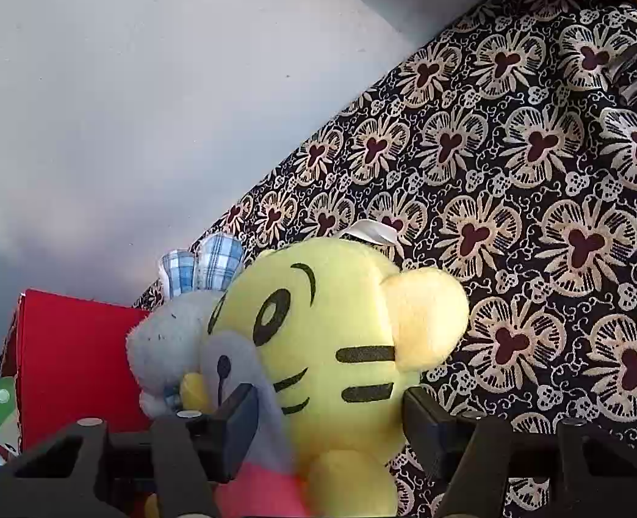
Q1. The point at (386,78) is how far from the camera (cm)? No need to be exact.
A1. 25 cm

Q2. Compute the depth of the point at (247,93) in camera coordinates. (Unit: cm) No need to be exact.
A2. 25 cm

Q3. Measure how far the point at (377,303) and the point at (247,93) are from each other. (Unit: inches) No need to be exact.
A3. 7 in

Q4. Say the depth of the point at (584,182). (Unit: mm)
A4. 148 mm

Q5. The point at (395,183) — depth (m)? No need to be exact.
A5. 0.22 m

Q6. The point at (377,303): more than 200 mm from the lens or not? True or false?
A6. false

